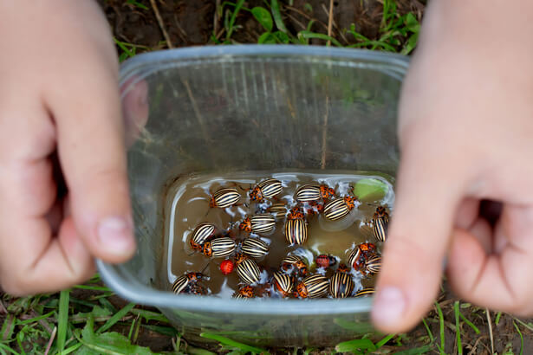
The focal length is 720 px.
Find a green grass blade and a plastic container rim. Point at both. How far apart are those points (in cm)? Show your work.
Green grass blade: pixel (62, 319), depth: about 34.4 cm
Plastic container rim: pixel (239, 304), depth: about 25.5 cm
Difference across the image: about 9.1 cm
Depth difference = 34.4 - 25.5 = 8.9 cm
Total distance = sqrt(difference across the image^2 + depth difference^2) = sqrt(9.1^2 + 8.9^2) = 12.7 cm
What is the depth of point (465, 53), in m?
0.246
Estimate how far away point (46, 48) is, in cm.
25.4
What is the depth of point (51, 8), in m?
0.260
